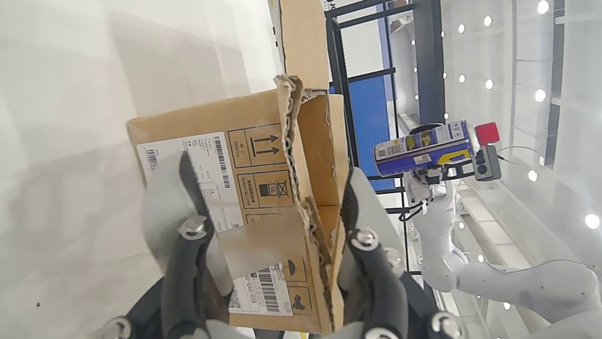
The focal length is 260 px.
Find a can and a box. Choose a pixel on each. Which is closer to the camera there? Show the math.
Can: pixel (442, 145), depth ≈ 41.7 cm
Box: pixel (269, 157), depth ≈ 20.9 cm
Depths: 20.9 < 41.7
Closer to the camera: box
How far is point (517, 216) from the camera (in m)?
4.929
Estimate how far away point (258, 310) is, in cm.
26.1
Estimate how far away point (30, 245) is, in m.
0.157
